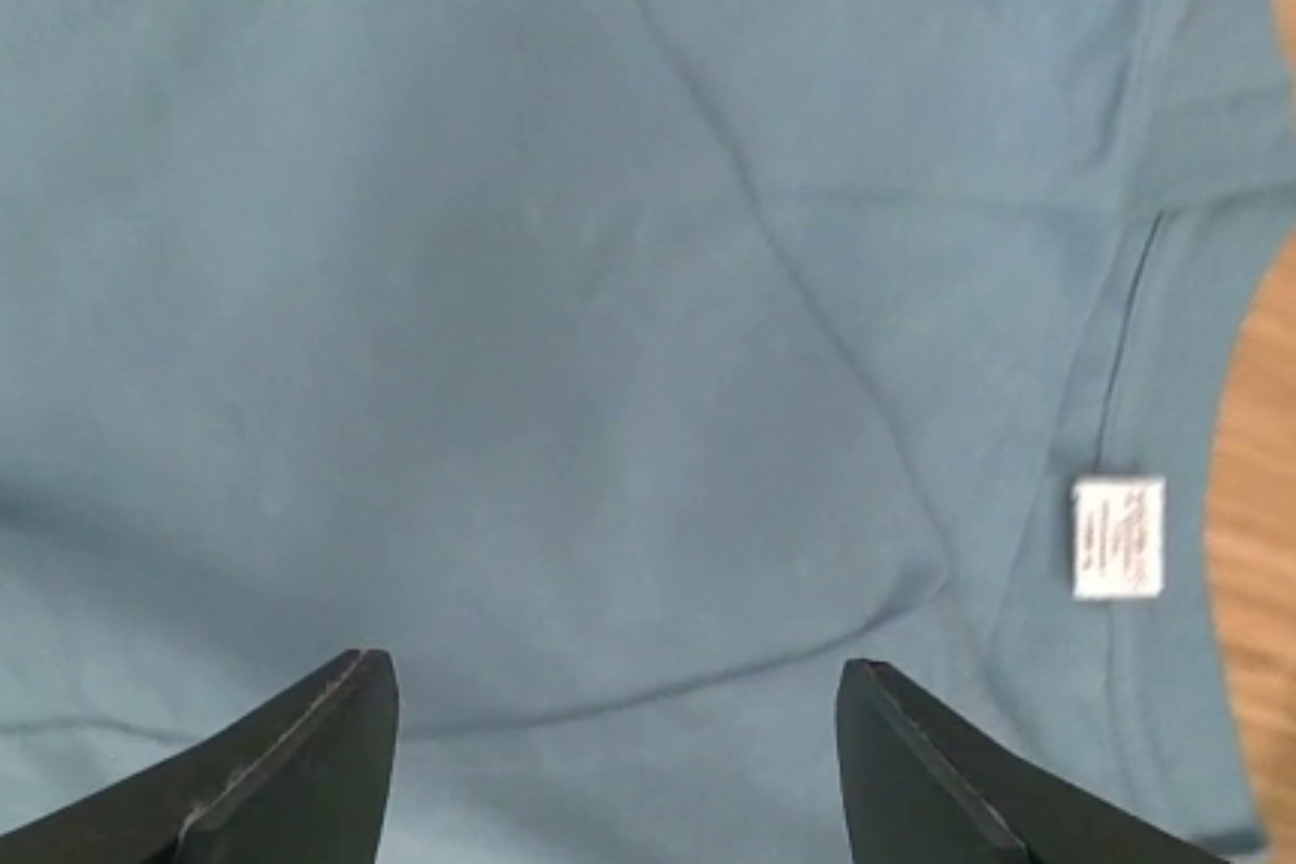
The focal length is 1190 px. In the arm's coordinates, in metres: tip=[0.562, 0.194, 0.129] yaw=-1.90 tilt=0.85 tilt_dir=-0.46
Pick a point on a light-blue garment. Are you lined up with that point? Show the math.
Light-blue garment: pixel (596, 267)
Going straight down, the gripper lands at: (544, 608)
Gap right in the image: about 0.010 m
Gap up in the image: about 0.071 m
Image right, in the arm's axes = (cos(yaw), sin(yaw)) = (cos(-1.90), sin(-1.90)) = (-0.323, -0.946)
Image up, in the arm's axes = (-sin(yaw), cos(yaw)) = (0.946, -0.323)
Move = gap right * image right + gap up * image up = 0.010 * (-0.323, -0.946) + 0.071 * (0.946, -0.323) = (0.064, -0.032) m
New position = tip + move = (0.562, 0.194) + (0.064, -0.032) = (0.626, 0.162) m
Distance to move = sqrt(0.064^2 + (-0.032)^2) = 0.072 m
Lined up (within 0.02 m)? 0.072 >= 0.02, so no
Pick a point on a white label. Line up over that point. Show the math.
White label: pixel (1119, 512)
Going straight down, the gripper lands at: (544, 608)
Gap right in the image: about 0.128 m
Gap up in the image: about 0.022 m
Image right, in the arm's axes = (cos(yaw), sin(yaw)) = (cos(-1.90), sin(-1.90)) = (-0.323, -0.946)
Image up, in the arm's axes = (-sin(yaw), cos(yaw)) = (0.946, -0.323)
Move = gap right * image right + gap up * image up = 0.128 * (-0.323, -0.946) + 0.022 * (0.946, -0.323) = (-0.021, -0.128) m
New position = tip + move = (0.562, 0.194) + (-0.021, -0.128) = (0.541, 0.066) m
Distance to move = sqrt((-0.021)^2 + (-0.128)^2) = 0.130 m
Lined up to begin with (within 0.02 m)? 0.130 >= 0.02, so no
